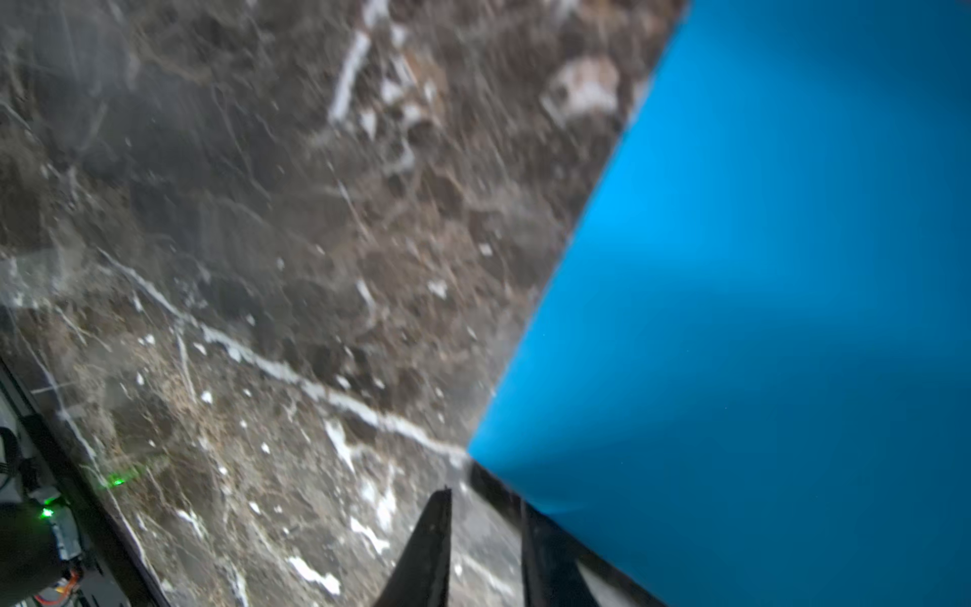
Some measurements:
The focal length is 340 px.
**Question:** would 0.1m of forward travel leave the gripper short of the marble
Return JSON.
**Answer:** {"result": false}

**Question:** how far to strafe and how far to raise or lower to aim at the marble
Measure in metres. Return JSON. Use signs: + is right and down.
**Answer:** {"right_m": -0.065, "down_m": -0.071}

